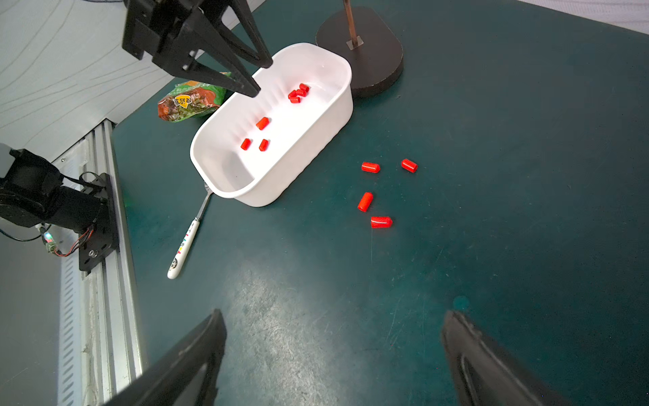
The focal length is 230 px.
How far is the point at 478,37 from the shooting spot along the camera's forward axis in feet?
1.202

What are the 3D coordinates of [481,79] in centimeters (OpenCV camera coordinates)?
(22.2, -16.2, 33.1)

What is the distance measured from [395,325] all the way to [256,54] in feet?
0.953

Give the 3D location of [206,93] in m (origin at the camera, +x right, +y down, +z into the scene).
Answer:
(-0.229, -0.184, 0.427)

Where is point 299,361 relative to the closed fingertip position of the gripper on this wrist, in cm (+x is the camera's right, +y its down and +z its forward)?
(-3.2, 11.4, 15.1)

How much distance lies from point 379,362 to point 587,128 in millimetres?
341

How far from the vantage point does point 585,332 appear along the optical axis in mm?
195

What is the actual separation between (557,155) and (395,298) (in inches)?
9.48

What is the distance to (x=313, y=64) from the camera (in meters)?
0.381

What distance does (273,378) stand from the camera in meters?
0.246

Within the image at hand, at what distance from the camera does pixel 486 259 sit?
237 mm

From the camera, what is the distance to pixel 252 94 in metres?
0.243

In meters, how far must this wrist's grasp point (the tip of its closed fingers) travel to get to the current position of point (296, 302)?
0.193

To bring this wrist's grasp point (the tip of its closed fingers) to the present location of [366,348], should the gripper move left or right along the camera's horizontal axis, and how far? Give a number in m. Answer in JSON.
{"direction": "right", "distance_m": 0.038}

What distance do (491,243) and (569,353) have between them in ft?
0.321

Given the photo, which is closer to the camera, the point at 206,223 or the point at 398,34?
the point at 206,223

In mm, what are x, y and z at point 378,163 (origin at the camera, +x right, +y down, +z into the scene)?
(70, -46, 321)

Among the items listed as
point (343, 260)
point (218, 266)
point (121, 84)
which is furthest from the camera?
point (121, 84)

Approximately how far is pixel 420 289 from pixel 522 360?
0.094 metres

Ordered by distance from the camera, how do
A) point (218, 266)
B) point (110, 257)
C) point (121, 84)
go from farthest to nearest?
point (121, 84), point (110, 257), point (218, 266)

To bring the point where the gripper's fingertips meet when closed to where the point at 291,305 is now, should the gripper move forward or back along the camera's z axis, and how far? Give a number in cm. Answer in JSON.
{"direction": "forward", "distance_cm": 17.8}

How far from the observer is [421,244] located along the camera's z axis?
26.1 centimetres

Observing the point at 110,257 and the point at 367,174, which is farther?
the point at 110,257

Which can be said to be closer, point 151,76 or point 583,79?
point 583,79

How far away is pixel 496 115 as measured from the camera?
302 millimetres

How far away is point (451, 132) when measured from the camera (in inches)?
12.21

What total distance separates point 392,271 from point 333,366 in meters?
0.111
